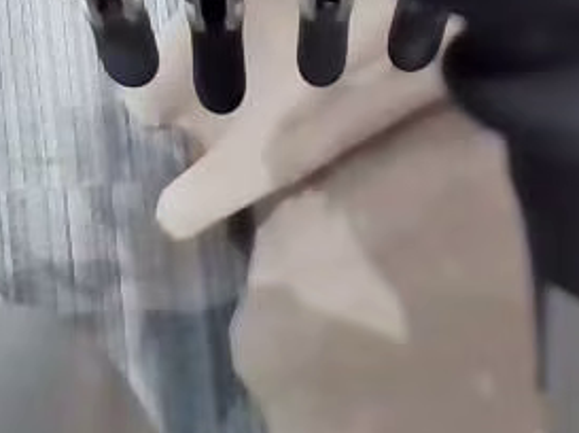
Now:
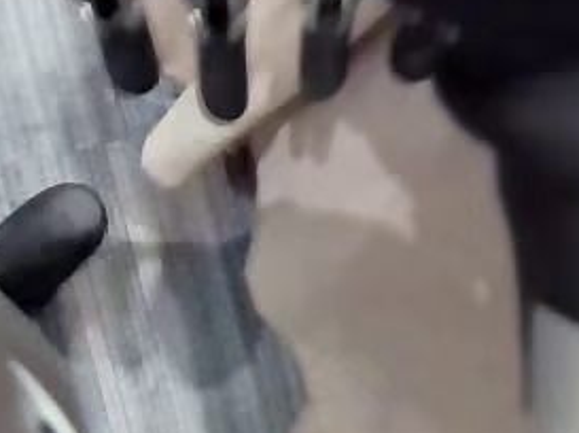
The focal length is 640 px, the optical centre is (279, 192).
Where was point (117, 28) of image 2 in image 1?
on the gripper
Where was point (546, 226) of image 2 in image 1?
on the gripper
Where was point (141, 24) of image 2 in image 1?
on the gripper
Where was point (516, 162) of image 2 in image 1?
on the gripper
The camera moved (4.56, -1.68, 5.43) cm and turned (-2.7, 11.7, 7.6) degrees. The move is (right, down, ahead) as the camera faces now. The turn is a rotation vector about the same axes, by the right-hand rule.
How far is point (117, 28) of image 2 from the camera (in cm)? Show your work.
Match in image 1: it moves with the camera, so can't triangulate
Depth by eye ≈ 16.0 cm
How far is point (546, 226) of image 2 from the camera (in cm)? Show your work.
Match in image 1: it moves with the camera, so can't triangulate
Depth by eye ≈ 8.0 cm
